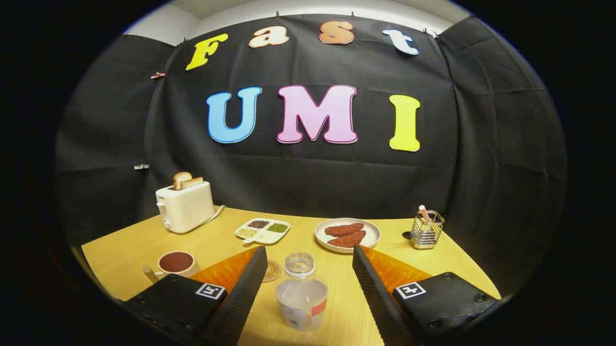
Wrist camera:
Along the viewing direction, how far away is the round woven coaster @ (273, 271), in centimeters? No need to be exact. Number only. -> 31
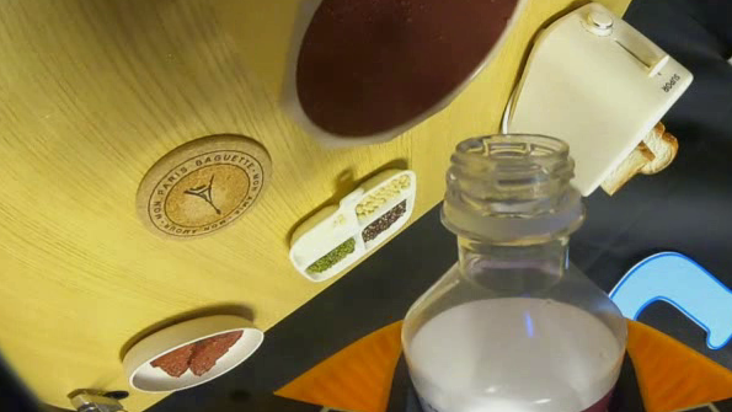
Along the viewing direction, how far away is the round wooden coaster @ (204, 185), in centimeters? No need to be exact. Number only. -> 22
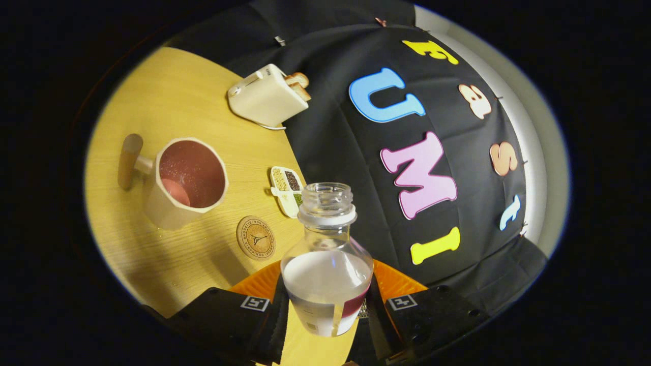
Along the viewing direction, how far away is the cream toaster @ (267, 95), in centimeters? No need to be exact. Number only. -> 30
